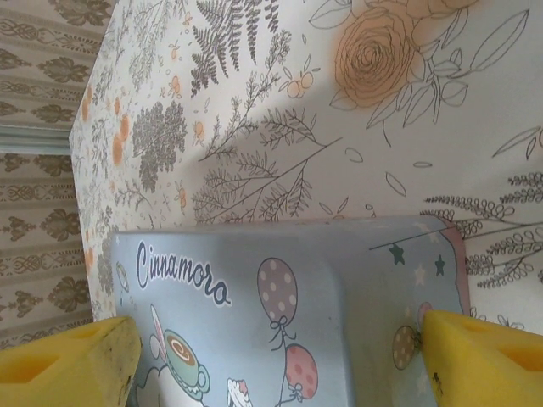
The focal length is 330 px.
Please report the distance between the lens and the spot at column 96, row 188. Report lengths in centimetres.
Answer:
That's 50.8 centimetres.
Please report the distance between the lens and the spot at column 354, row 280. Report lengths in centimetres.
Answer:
That's 7.4 centimetres.
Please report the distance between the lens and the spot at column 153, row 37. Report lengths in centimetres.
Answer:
That's 31.6 centimetres.
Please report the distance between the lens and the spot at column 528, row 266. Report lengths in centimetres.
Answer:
That's 10.6 centimetres.
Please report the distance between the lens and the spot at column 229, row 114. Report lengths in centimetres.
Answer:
That's 22.7 centimetres.
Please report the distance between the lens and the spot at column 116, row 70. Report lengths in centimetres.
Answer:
That's 40.3 centimetres.
